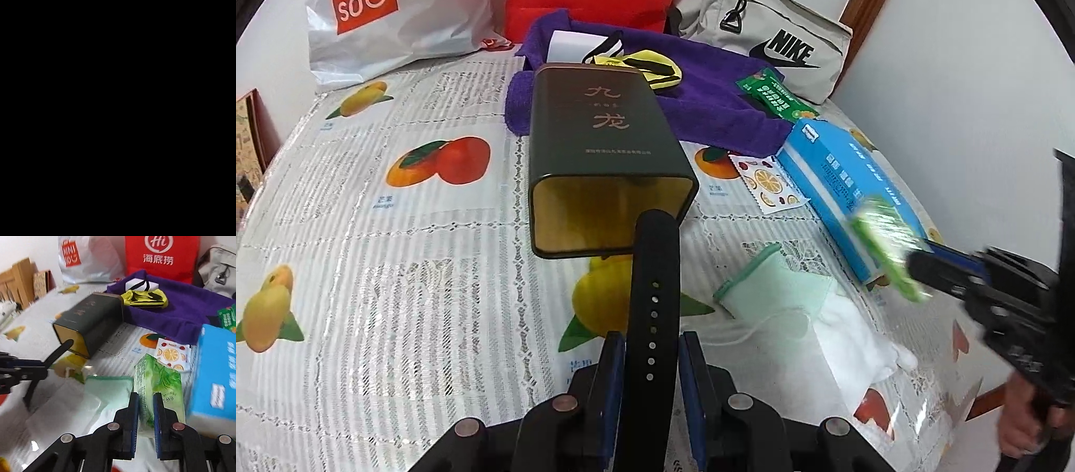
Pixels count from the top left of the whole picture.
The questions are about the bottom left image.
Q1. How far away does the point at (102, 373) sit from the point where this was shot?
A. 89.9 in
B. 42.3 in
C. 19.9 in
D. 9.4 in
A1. D

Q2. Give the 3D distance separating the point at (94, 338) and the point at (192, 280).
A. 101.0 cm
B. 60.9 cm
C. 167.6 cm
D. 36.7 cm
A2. D

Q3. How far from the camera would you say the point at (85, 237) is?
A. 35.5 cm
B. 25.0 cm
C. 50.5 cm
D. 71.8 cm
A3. A

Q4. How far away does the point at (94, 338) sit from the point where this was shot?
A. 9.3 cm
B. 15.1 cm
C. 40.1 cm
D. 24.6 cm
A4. D

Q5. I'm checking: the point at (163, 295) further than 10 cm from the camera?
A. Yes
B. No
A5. A

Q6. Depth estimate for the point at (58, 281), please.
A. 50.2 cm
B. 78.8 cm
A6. B

